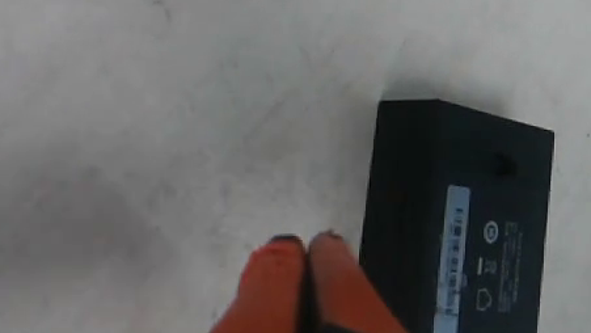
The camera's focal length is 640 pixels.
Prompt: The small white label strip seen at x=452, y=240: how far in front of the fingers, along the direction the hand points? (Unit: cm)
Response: 4.9 centimeters

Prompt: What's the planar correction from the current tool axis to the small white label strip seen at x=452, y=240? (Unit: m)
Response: Right: 0.039 meters, then down: 0.022 meters

